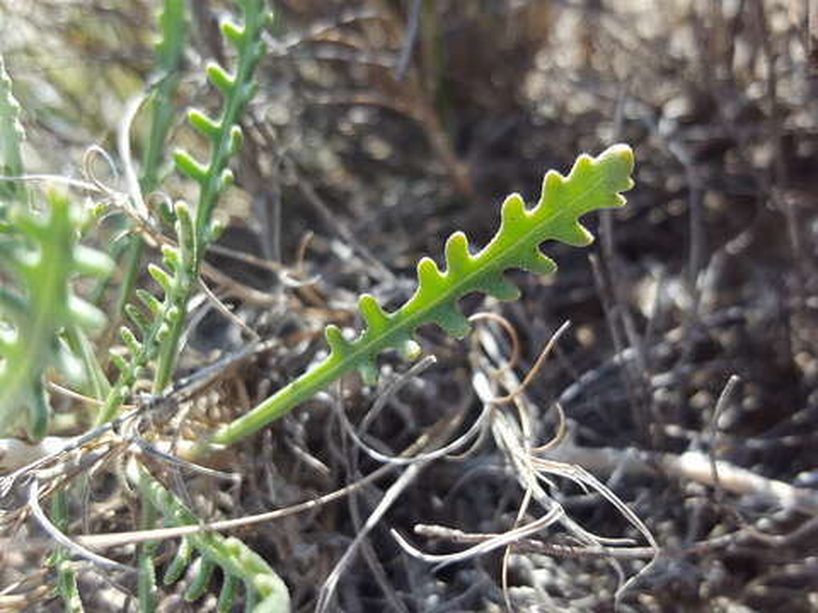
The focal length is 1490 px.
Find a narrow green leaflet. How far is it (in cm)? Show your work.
Position in the image: (460, 281)
Opposite edges: (212, 441), (631, 162)
Span in pixels = √((631 − 212)² + (441 − 162)²) = 503 px
Physical span ≈ 5.2 cm
Depth = focal length × physical span / span in pixels = 1490 × 5.2 / 503 = 15.4 cm
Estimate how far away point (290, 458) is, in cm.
17.8
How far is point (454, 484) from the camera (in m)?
0.182
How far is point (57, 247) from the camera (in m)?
0.122
